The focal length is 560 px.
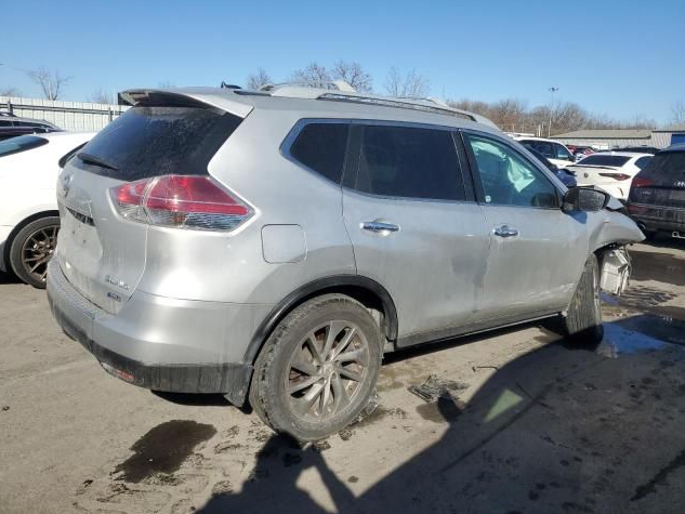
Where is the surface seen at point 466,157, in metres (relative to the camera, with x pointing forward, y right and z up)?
(3.70, 0.83, 0.66)

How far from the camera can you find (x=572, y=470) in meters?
2.92

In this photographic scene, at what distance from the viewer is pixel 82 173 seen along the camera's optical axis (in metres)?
3.07

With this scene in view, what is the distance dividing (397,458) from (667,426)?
1750 mm

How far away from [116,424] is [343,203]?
1.81 m

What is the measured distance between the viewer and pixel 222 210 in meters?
2.55

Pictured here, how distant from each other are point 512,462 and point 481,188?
1726 millimetres

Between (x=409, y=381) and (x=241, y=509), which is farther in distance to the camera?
(x=409, y=381)

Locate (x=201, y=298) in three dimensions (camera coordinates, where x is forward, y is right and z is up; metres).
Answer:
(2.51, -0.63, -0.19)

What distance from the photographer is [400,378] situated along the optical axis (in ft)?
13.1

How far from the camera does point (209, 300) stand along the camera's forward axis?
8.27 ft

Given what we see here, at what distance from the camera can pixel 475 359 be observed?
4377mm

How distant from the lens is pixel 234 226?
2557mm

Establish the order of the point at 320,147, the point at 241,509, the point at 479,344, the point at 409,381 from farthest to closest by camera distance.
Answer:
the point at 479,344, the point at 409,381, the point at 320,147, the point at 241,509

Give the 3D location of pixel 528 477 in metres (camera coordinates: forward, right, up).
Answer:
(2.84, 0.95, -1.13)

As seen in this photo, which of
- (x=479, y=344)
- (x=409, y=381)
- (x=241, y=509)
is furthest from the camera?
(x=479, y=344)

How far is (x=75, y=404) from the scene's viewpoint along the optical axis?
3.40 meters

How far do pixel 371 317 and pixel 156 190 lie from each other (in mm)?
1366

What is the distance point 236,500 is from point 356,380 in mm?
948

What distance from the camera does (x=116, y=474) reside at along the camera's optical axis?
274cm

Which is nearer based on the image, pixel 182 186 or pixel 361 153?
pixel 182 186

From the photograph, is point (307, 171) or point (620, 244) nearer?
point (307, 171)

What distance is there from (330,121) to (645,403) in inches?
110
